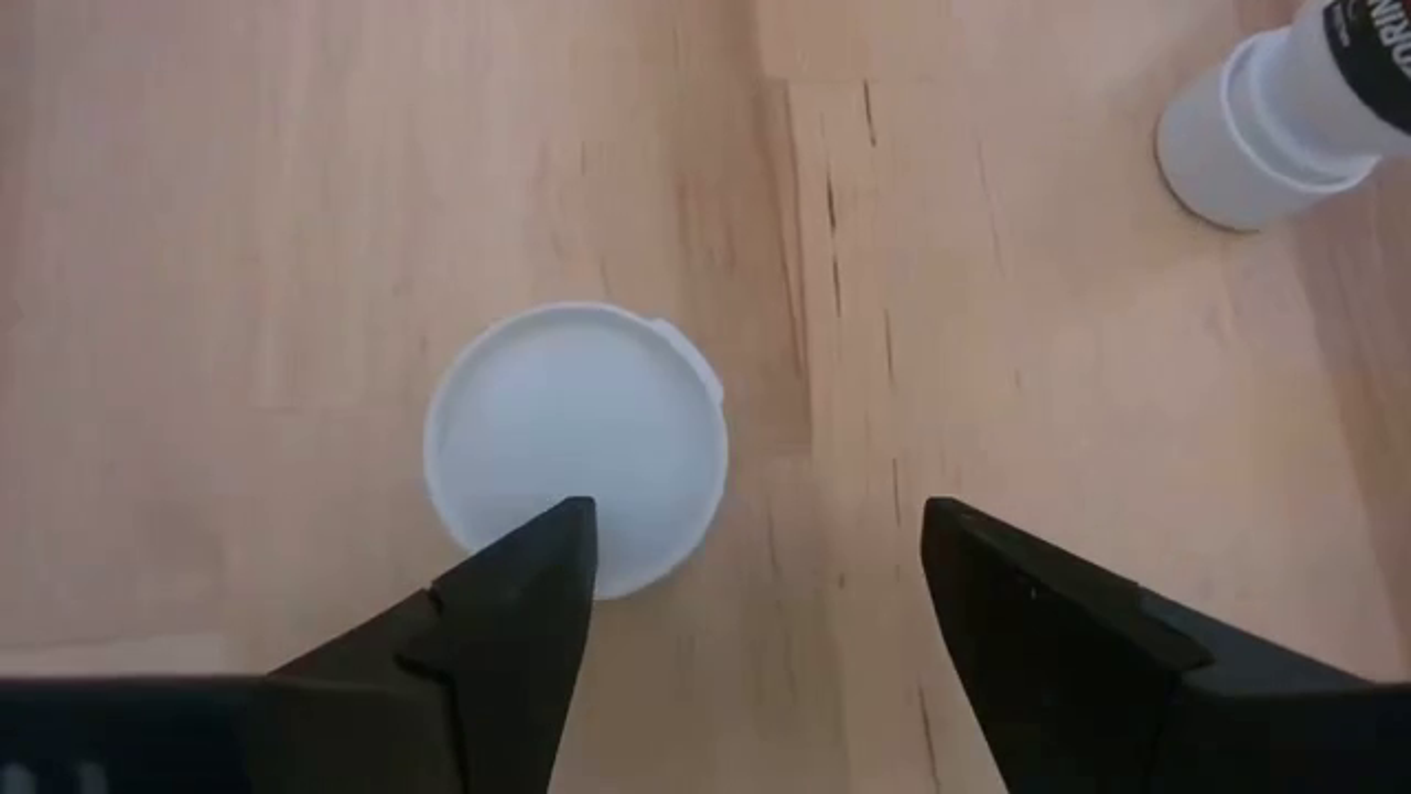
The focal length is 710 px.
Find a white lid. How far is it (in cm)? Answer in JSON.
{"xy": [576, 411], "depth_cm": 11.2}
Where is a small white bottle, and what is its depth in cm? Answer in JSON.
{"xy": [1282, 129], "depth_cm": 12.4}
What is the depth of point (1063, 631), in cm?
7.1
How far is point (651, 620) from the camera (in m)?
0.112
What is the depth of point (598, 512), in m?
0.110
